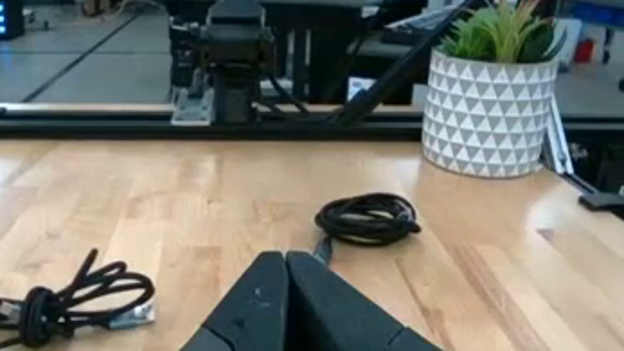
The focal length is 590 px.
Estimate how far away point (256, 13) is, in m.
0.738
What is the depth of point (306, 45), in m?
1.121
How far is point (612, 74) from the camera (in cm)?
516.0
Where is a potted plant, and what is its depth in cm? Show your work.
Pixel: (493, 60)
Edges: (430, 66), (552, 88)
Span in the image = sqrt((552 - 430)**2 + (88 - 66)**2) = 124 px
Physical span ~ 12.9 cm
Distance = focal length * physical span / span in the image = 590 * 12.9 / 124 = 61.4 cm
